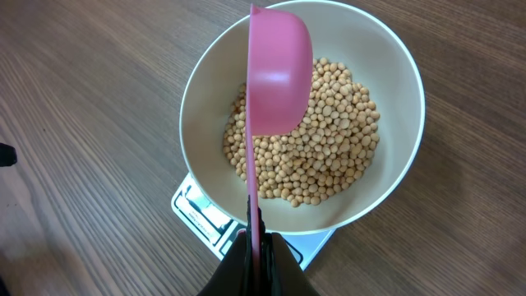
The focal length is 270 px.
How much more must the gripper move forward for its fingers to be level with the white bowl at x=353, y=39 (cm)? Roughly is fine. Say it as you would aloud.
Fourteen centimetres.
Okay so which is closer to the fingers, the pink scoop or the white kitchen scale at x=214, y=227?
The pink scoop.
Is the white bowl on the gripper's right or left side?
Right.
